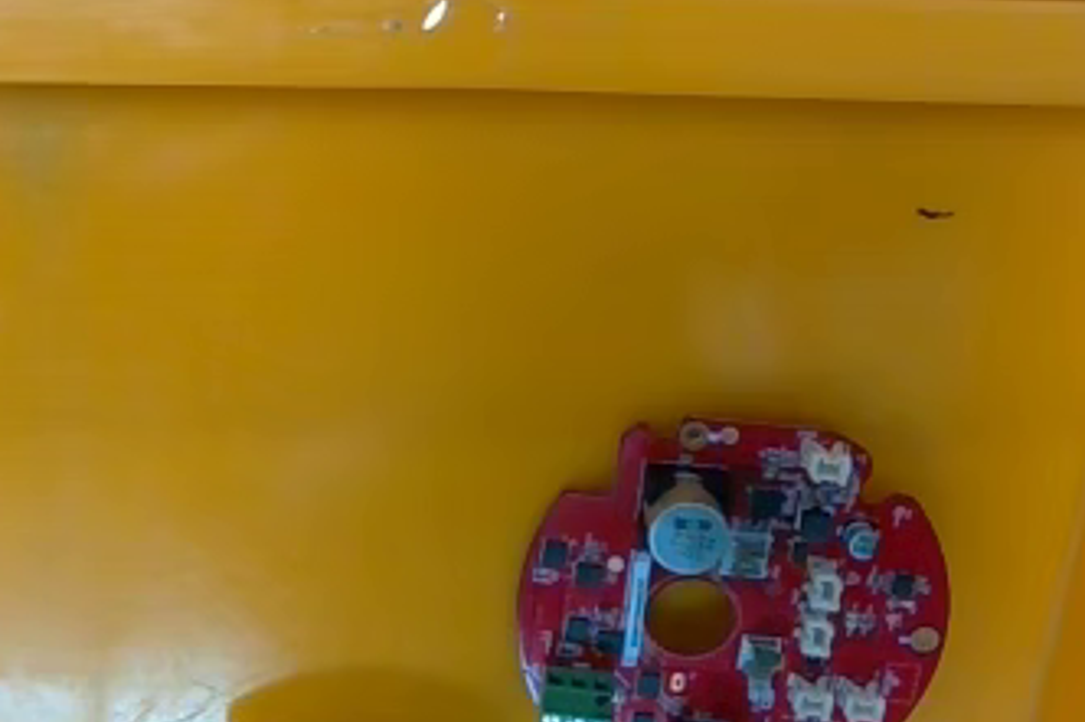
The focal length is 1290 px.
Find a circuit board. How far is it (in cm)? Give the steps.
Location: (812, 612)
Edge pixels: (533, 549), (933, 669)
Span in the image = √((933 - 533)² + (669 - 549)²) = 418 px
Actual span ≈ 9.1 cm
Distance = focal length · actual span / span in the image = 1290 · 9.1 / 418 = 28.1 cm
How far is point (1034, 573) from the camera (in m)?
0.290
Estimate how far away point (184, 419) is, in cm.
26.2
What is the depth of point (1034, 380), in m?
0.273
